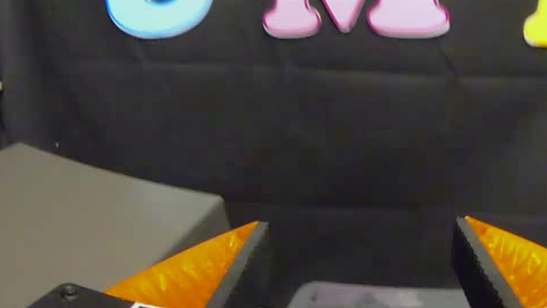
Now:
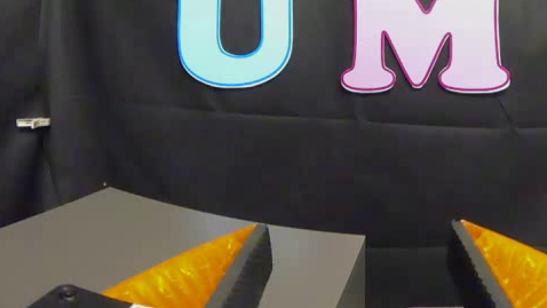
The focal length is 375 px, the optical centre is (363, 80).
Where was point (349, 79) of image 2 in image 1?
[271, 21]
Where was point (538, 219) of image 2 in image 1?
[489, 182]
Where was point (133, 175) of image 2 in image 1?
[77, 134]
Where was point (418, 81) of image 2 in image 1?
[345, 23]
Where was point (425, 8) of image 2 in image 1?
out of view
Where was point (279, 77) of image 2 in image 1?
[203, 23]
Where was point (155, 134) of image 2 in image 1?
[92, 91]
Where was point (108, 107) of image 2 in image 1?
[51, 67]
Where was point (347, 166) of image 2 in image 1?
[272, 118]
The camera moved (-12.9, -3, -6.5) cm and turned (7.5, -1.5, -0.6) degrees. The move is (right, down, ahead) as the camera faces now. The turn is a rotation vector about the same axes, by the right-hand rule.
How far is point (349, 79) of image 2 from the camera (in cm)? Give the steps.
Match in image 1: (271, 21)
Lens distortion: too large to triangulate
Depth by eye ~ 76.9 cm
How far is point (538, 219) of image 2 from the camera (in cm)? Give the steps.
Match in image 1: (489, 182)
Lens distortion: too large to triangulate
Depth by eye ~ 76.6 cm
